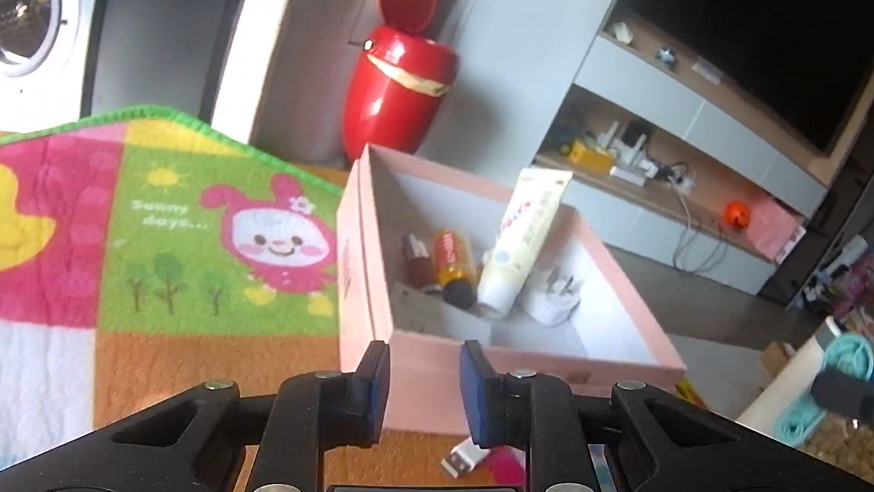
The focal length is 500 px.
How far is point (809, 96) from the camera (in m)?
1.782
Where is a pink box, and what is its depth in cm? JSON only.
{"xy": [421, 385], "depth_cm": 22.5}
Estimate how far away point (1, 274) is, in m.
0.202
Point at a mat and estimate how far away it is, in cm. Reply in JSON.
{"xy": [123, 259], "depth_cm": 26.1}
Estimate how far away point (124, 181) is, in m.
0.316
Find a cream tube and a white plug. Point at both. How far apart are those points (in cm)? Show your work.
Cream tube: pixel (521, 239), depth ~ 34.3 cm
White plug: pixel (552, 301), depth ~ 36.8 cm
Offset across the image ~ 5.6 cm
Depth offset = 36.8 - 34.3 = 2.5 cm
Straight-line distance = sqrt(offset across the image**2 + depth offset**2) = sqrt(5.6**2 + 2.5**2) = 6.1 cm
